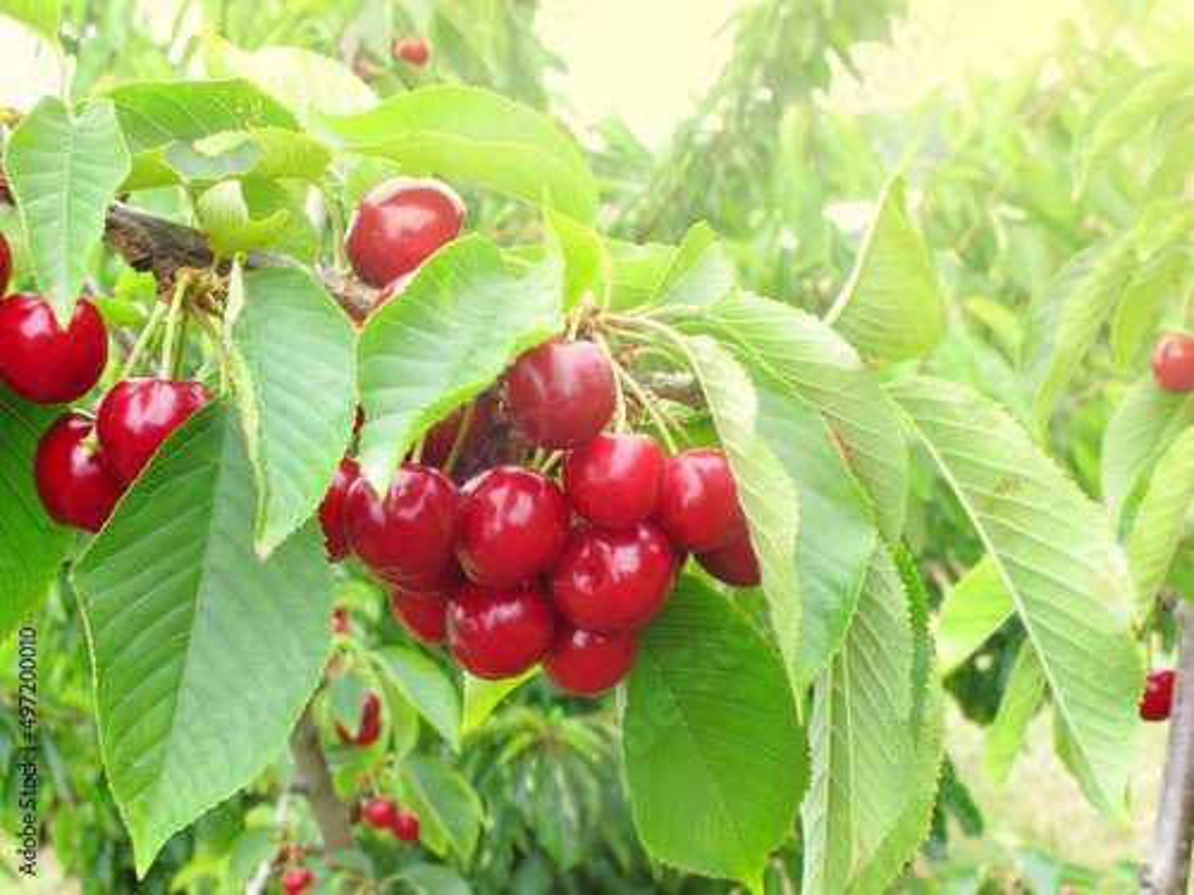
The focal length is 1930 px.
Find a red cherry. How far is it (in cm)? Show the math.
Location: (612, 576)
Endpoints: (552, 597), (674, 554)
Apparent size = sqrt((674 - 552)^2 + (597 - 554)^2) = 129 px
True size: about 2.5 cm
Distance from the camera = focal length * true size / apparent size = 1930 * 2.5 / 129 = 37.4 cm
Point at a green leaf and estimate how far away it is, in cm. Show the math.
Location: (197, 633)
Endpoints: (144, 872), (220, 399)
Apparent size = sqrt((220 - 144)^2 + (872 - 399)^2) = 479 px
True size: about 8.7 cm
Distance from the camera = focal length * true size / apparent size = 1930 * 8.7 / 479 = 35.1 cm
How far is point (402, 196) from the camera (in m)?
0.41
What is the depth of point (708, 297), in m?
0.39
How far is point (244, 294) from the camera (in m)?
0.36
